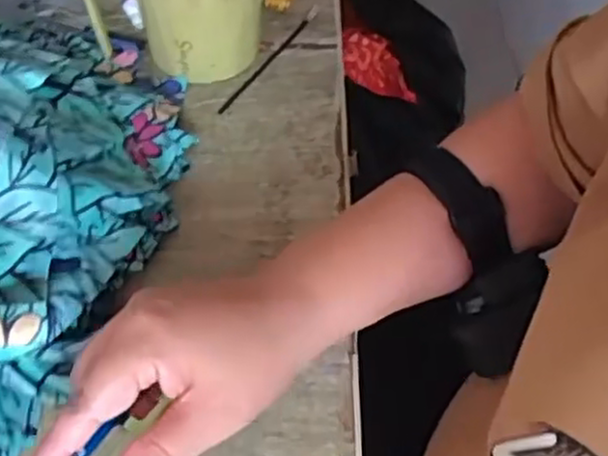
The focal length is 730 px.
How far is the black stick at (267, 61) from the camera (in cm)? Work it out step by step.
Endpoints: (315, 12), (218, 114)
Real span ≈ 9.4 cm
Span in pixels = √((315 - 218)² + (114 - 12)²) = 141 px
Depth = focal length · real span / span in pixels = 730 · 9.4 / 141 = 48.7 cm
